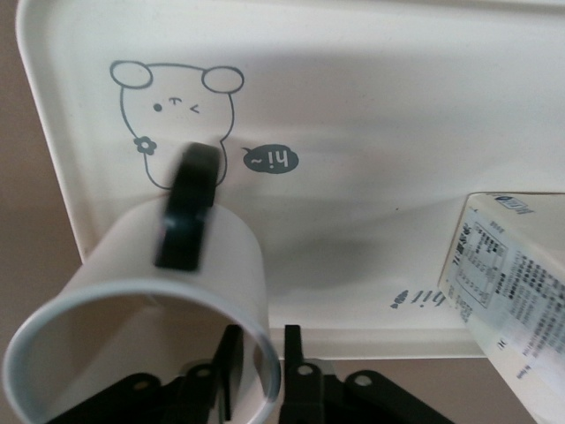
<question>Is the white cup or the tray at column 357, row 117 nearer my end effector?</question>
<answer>the white cup</answer>
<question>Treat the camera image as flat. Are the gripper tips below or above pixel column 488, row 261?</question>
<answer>below</answer>
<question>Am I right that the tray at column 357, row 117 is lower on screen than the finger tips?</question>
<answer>no</answer>
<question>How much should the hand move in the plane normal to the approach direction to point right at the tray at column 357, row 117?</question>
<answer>1.8 inches to the right and 4.3 inches up</answer>
